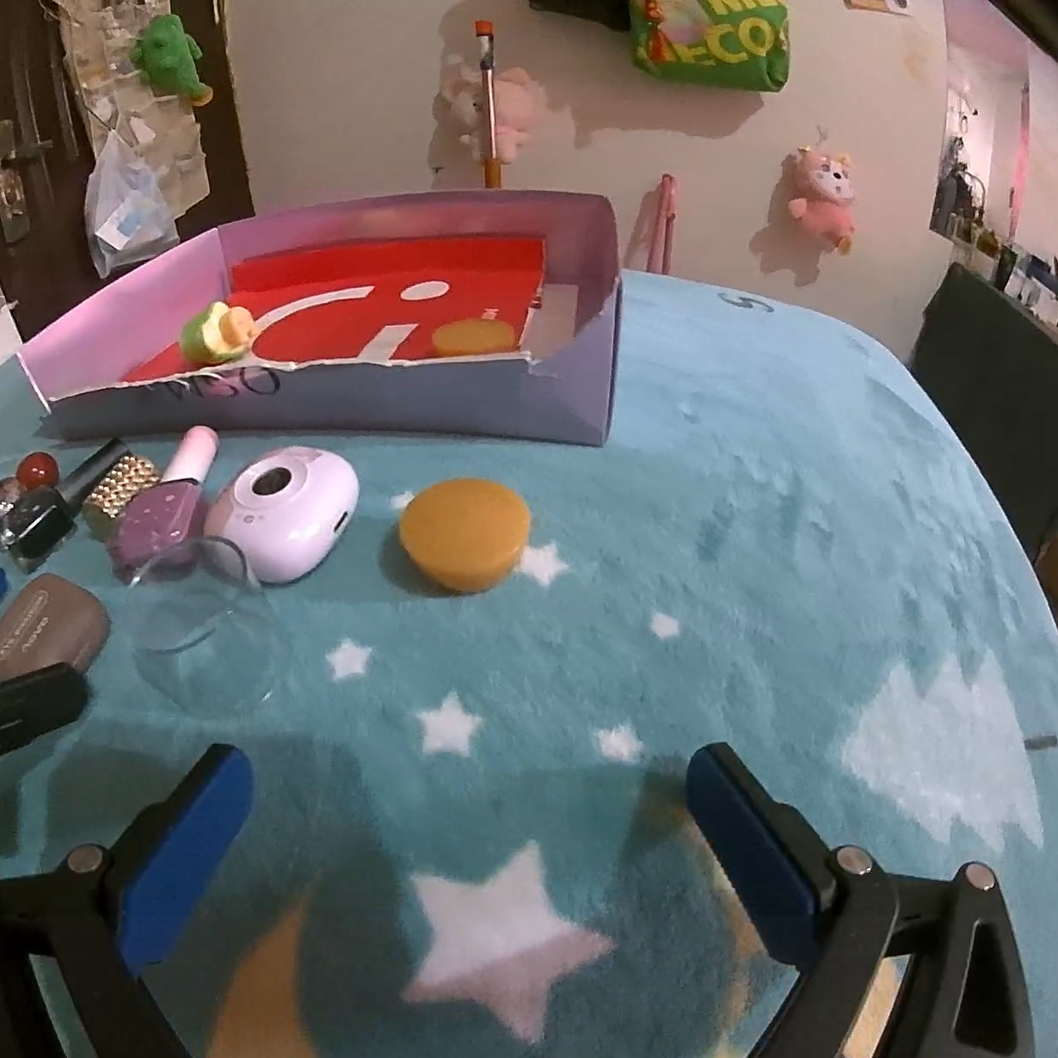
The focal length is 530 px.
is the orange disc too wide for a gripper opening of 20 millimetres? Format: JSON
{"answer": true}
Toward the white oval case at pixel (x=286, y=511): must the brown case at pixel (x=44, y=636) shift left or right in the frame? Format: JSON
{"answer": "right"}
For the orange disc, the stationary target, which direction must the brown case at pixel (x=44, y=636) be moved horizontally in the image? Format: JSON
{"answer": "right"}
